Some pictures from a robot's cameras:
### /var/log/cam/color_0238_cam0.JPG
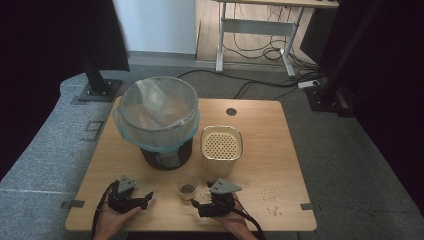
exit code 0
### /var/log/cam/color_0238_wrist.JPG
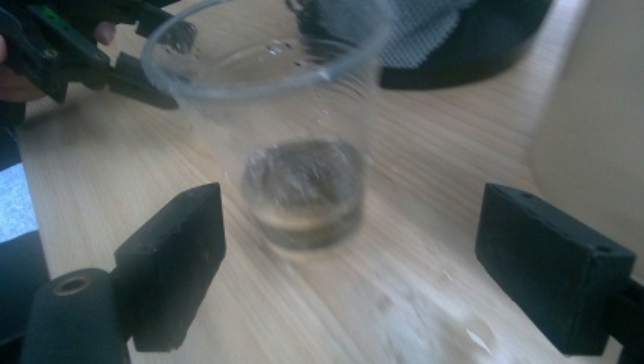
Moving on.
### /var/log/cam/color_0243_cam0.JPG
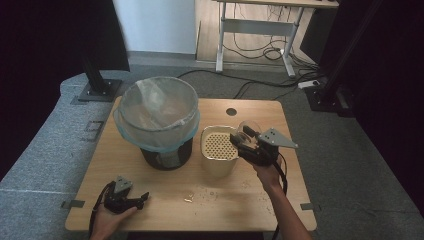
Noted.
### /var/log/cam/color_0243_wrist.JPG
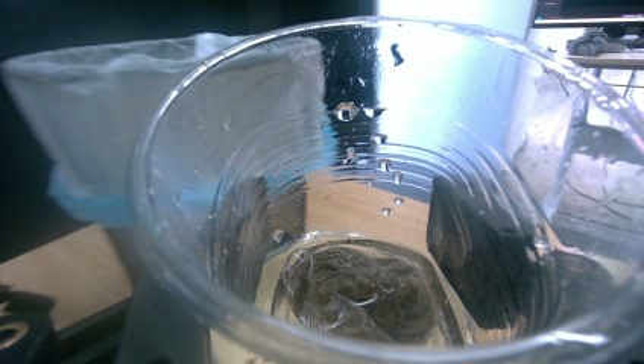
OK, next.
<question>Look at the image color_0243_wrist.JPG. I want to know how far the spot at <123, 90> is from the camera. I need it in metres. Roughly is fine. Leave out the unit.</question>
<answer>0.18</answer>
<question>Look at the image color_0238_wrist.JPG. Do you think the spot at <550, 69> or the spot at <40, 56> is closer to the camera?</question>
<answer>spot at <40, 56></answer>
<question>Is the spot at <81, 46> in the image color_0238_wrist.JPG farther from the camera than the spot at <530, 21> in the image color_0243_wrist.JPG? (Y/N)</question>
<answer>N</answer>
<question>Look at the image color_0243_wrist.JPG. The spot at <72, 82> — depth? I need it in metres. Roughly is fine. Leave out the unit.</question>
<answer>0.19</answer>
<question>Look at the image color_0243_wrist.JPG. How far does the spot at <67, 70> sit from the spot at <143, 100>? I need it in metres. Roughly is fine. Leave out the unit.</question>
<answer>0.04</answer>
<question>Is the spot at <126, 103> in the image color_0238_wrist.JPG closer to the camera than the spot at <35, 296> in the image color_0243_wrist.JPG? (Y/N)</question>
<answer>Y</answer>
